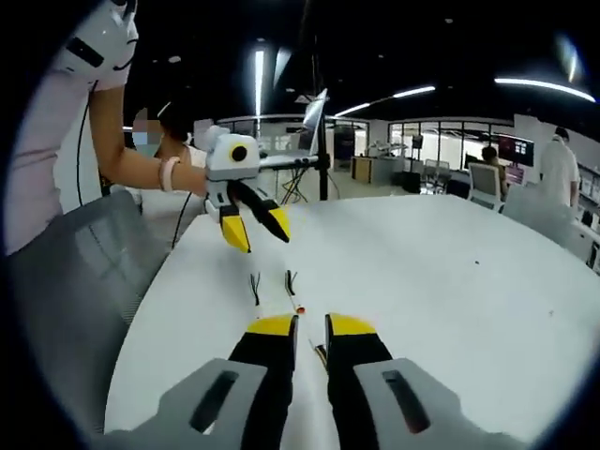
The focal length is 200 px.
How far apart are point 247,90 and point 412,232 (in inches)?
191.85

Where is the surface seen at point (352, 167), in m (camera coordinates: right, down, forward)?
(1.295, -1.717, 5.243)

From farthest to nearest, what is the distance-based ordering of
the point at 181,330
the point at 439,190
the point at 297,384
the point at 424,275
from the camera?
the point at 439,190
the point at 424,275
the point at 181,330
the point at 297,384

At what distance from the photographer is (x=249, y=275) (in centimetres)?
29.7

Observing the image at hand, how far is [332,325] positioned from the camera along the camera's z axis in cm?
9.6

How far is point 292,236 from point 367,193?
395.5 centimetres

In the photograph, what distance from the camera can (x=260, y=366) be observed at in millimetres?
62

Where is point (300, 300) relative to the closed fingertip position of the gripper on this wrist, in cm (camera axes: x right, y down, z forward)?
(-1.9, 3.7, 11.7)

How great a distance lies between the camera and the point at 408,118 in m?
5.211

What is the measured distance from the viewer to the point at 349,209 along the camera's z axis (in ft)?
1.982

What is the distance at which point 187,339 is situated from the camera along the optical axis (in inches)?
6.68

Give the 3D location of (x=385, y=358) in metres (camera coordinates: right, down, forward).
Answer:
(0.033, 0.054, 0.065)

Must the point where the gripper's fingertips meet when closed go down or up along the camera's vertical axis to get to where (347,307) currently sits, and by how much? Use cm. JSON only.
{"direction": "down", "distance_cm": 4.2}

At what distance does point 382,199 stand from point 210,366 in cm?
76.8

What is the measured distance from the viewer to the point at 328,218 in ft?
1.721

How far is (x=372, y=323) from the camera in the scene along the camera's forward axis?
200mm

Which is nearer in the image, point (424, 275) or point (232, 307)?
point (232, 307)

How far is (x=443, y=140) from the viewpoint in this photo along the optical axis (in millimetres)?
4277

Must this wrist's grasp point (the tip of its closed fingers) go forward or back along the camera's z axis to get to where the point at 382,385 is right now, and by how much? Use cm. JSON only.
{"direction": "back", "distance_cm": 8.1}

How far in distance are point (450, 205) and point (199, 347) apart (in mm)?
906

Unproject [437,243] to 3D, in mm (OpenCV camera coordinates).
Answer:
(292, 32, 373)

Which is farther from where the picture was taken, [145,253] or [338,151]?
[338,151]

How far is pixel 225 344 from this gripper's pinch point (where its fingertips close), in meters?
0.128

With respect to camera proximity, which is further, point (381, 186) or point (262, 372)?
point (381, 186)

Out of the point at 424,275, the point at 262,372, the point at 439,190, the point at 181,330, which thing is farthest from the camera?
the point at 439,190

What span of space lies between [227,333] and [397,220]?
0.488 meters

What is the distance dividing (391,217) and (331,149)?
548.9 cm
